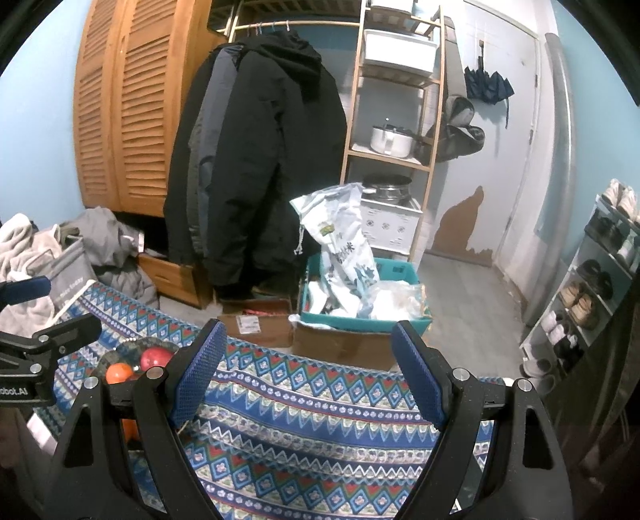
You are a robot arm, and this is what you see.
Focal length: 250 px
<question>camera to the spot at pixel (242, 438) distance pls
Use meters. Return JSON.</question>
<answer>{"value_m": 0.295}</answer>
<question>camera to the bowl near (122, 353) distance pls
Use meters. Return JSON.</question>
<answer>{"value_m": 0.360}</answer>
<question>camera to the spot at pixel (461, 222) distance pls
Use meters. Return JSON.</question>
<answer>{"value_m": 1.488}</answer>
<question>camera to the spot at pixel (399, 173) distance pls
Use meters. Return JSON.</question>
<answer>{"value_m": 0.963}</answer>
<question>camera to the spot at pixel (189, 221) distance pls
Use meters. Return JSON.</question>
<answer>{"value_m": 0.665}</answer>
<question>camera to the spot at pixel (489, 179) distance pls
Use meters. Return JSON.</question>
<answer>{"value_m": 1.279}</answer>
